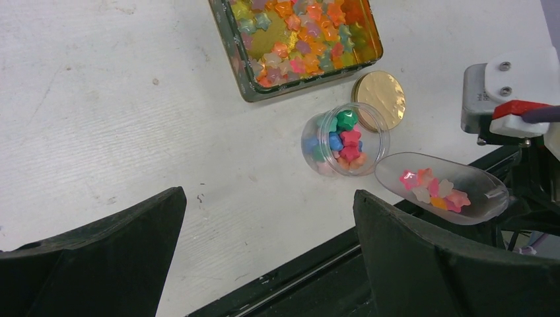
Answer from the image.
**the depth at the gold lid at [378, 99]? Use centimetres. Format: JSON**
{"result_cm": 38.5}

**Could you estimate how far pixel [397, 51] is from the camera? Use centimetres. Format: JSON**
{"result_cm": 41.6}

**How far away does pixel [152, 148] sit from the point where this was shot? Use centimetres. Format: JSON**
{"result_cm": 29.0}

